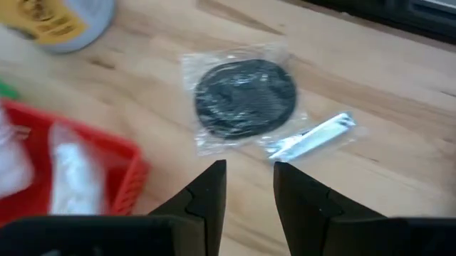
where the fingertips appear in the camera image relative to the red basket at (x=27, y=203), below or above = above
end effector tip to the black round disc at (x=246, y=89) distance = 12.5 cm
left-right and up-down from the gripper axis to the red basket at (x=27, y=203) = 19.6 cm left, 8.4 cm down
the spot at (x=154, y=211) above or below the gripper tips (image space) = below
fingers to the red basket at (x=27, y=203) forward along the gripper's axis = 7.7 cm
